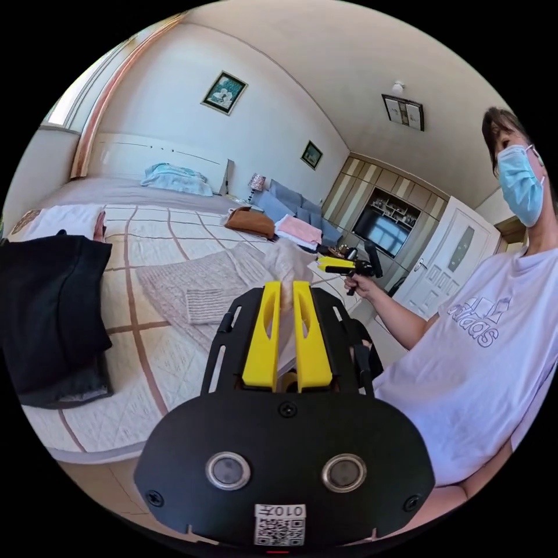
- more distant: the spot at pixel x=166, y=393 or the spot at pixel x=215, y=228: The spot at pixel x=215, y=228
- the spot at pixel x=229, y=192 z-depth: 7.9 feet
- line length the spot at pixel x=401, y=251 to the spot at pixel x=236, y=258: 13.8 feet
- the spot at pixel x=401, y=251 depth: 10.8 feet
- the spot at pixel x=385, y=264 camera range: 11.8 feet
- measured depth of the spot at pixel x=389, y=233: 11.5 feet
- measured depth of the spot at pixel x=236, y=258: 2.0 feet
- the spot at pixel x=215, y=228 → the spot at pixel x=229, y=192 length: 6.7 feet
